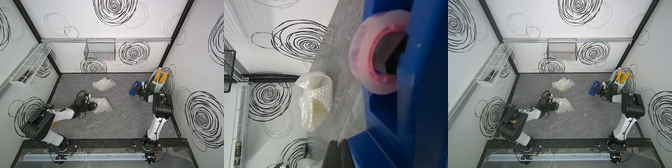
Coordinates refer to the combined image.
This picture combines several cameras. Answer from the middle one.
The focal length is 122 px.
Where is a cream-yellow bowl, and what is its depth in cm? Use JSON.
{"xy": [316, 107], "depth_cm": 33.2}
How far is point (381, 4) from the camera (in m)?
0.08
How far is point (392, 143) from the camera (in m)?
0.09
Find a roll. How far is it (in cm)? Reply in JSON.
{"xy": [363, 58], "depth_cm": 6.9}
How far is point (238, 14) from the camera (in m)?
0.39
